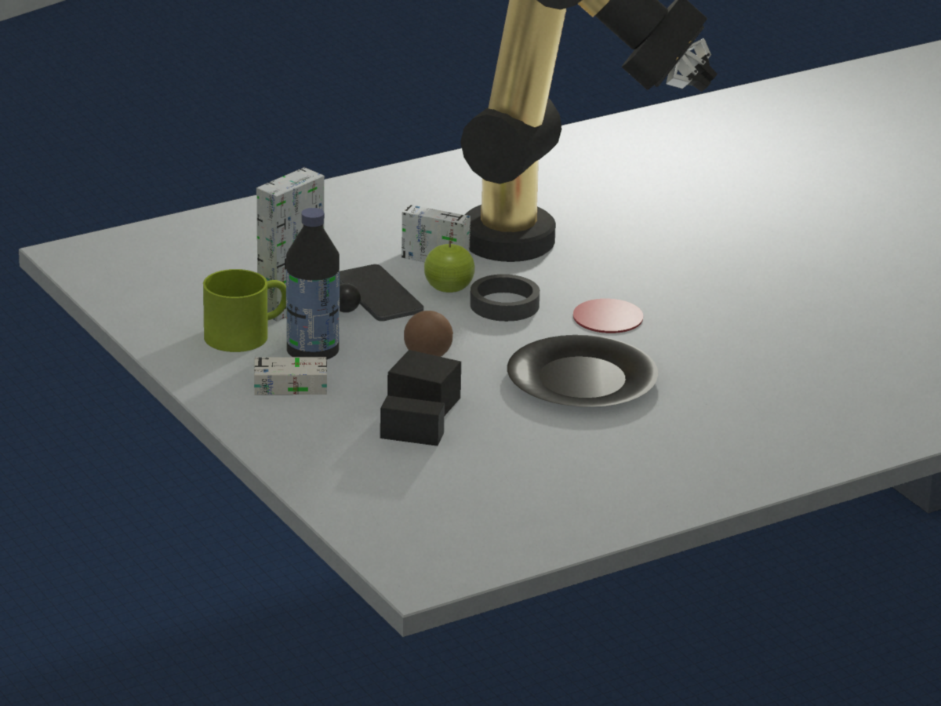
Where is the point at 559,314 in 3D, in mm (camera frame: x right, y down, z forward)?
(121, -53, 4298)

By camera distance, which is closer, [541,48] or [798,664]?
[541,48]

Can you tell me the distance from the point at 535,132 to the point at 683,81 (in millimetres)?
266

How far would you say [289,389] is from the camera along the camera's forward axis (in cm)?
407.4

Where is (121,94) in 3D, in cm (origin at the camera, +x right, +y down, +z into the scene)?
(-80.4, -59.6, 726.6)

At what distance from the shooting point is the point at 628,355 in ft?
13.688

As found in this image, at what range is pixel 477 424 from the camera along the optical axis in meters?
4.021

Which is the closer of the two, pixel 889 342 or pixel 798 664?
pixel 889 342

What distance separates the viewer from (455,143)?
707.1 cm

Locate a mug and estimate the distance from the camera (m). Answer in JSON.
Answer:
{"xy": [237, 309], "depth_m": 4.149}

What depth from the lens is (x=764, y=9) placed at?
7825 millimetres

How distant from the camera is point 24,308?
6312mm

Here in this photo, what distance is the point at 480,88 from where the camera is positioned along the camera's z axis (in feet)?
24.110

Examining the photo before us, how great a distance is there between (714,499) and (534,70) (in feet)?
2.462

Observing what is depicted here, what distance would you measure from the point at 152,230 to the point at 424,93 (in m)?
2.868

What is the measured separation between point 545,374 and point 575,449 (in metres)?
0.191

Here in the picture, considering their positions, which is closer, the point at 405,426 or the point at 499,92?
the point at 405,426

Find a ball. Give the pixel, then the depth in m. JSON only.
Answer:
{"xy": [428, 333], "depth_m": 4.130}

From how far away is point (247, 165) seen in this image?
6.937 metres
